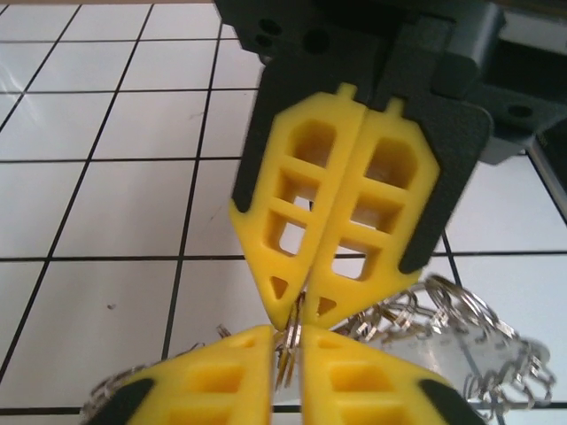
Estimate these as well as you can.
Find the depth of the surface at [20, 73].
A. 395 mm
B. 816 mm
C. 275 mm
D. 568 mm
A.
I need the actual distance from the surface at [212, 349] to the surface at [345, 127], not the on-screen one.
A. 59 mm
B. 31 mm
A.
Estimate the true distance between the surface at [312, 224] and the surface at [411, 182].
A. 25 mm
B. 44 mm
A.
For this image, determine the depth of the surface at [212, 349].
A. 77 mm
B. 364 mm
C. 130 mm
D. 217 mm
A.
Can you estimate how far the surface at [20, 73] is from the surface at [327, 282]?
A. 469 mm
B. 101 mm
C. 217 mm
A.
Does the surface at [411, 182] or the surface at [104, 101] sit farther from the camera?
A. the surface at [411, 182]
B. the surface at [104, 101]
B.
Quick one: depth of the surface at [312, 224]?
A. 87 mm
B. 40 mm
A.
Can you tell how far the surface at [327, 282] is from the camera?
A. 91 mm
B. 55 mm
A.
